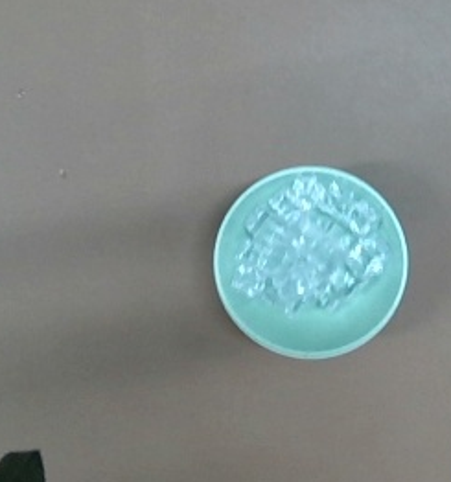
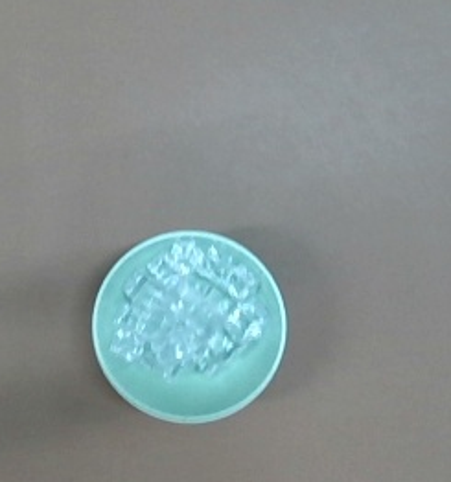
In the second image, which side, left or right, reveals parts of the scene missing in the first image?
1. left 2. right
2.

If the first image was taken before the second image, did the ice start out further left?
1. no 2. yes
1.

